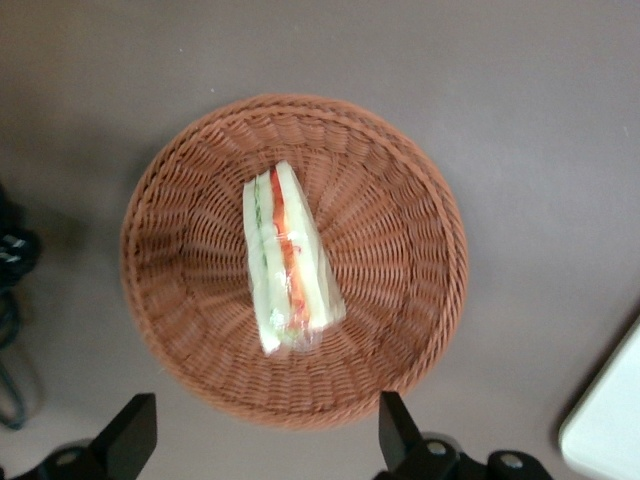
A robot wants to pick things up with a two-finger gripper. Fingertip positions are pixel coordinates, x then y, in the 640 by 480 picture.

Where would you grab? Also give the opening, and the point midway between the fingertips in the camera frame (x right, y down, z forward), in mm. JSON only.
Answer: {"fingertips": [[243, 318], [350, 284]], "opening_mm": 83, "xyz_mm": [-20, 41, 281]}

